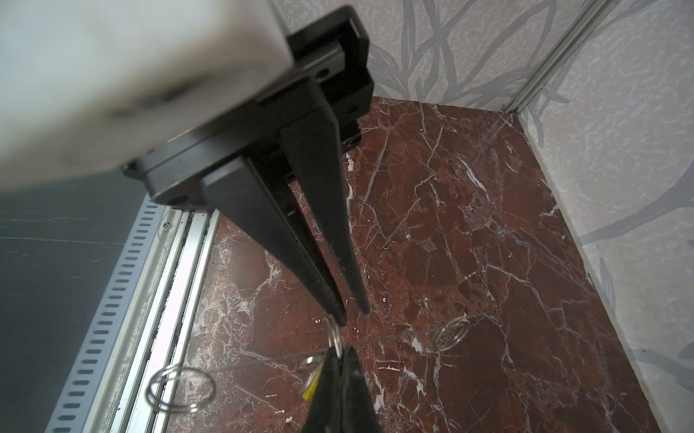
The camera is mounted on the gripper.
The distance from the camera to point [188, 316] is 0.360 meters.
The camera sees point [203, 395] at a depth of 0.320 meters.
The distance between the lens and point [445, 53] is 0.610 meters.
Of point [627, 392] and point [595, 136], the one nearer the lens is point [627, 392].
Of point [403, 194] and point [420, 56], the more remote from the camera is point [420, 56].
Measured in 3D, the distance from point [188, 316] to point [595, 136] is 0.836 meters.
